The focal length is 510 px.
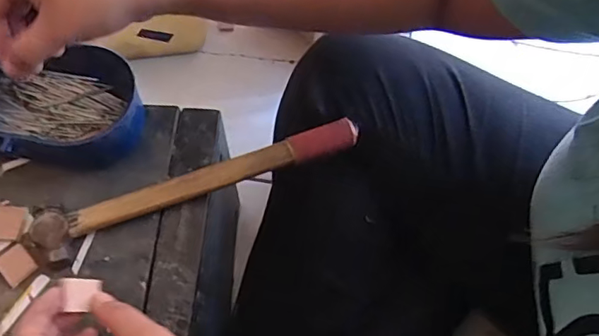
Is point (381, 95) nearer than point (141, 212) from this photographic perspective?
No

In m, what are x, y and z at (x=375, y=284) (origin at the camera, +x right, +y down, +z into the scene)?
(0.066, 0.101, 0.443)

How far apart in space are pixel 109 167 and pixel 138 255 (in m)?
0.073

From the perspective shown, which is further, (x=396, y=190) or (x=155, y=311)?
(x=396, y=190)

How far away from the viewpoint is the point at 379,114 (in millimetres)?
419

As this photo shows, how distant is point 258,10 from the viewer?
331 mm

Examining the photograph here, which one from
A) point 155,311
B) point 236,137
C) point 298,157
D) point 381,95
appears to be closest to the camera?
point 155,311

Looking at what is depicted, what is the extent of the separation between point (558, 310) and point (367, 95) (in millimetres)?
220

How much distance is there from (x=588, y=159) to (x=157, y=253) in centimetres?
27.7

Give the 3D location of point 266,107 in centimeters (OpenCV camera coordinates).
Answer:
(-4.1, -7.6, 64.2)

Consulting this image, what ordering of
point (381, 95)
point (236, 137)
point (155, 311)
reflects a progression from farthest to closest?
point (236, 137)
point (381, 95)
point (155, 311)

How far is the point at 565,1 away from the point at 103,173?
32.6 cm

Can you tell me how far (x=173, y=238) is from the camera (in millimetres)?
367

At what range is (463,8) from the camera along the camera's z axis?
0.352 m

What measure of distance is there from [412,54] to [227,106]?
26.3 cm

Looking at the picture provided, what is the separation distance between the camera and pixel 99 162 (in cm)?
38.3

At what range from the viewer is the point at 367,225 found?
441 mm

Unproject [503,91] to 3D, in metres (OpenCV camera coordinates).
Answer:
(0.180, -0.068, 0.453)

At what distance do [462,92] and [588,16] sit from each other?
158mm

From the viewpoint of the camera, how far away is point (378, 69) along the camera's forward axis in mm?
435

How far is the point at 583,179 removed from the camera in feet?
0.887

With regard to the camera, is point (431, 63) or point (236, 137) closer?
point (431, 63)

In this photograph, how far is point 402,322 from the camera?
43.7cm
